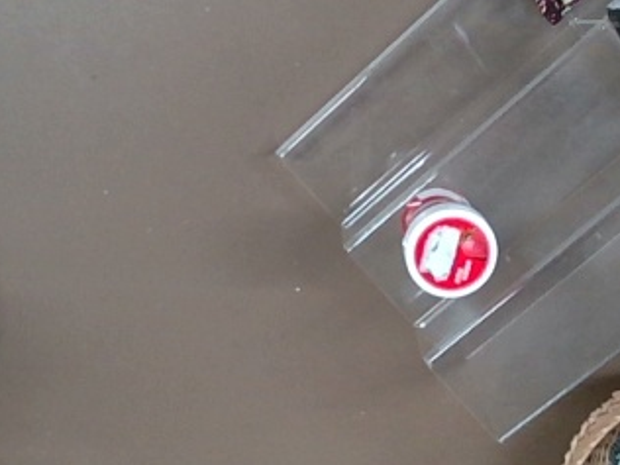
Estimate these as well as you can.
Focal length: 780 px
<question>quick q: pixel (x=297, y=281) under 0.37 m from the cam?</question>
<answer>No</answer>
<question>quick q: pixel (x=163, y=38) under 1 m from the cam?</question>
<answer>Yes</answer>
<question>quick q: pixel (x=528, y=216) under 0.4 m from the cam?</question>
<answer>No</answer>
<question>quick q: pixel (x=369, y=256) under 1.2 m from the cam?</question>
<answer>Yes</answer>
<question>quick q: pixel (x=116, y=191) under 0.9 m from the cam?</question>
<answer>Yes</answer>
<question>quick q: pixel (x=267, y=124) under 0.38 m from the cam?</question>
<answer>No</answer>
